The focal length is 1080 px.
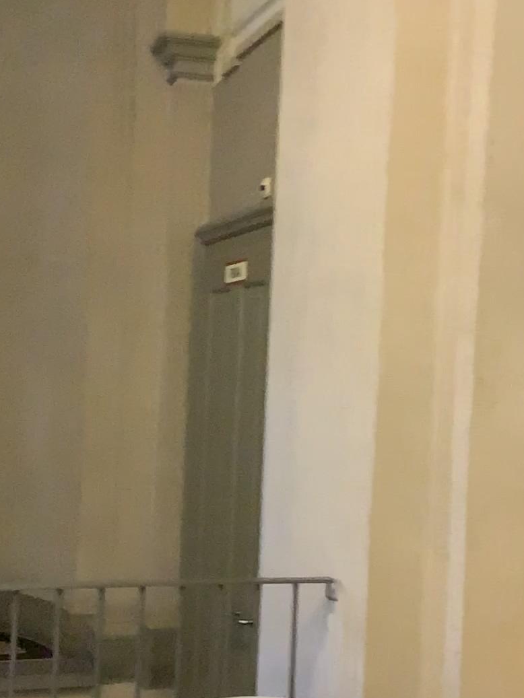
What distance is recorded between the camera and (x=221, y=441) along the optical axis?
474 centimetres

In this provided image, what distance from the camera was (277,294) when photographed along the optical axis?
135 inches

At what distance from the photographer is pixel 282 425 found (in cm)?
340

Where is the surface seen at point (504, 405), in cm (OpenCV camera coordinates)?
(61, 14, 273)

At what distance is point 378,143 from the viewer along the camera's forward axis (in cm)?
288

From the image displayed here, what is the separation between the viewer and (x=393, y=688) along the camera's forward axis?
2.85m

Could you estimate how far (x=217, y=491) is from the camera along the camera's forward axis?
4.77 m

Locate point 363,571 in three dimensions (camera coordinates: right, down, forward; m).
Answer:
(0.27, 0.60, 2.89)

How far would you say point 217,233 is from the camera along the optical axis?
4.98 meters

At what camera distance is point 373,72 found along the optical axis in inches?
115

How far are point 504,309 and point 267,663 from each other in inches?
52.7

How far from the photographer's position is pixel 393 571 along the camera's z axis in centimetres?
285

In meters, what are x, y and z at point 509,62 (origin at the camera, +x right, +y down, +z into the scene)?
(0.62, -0.72, 2.73)
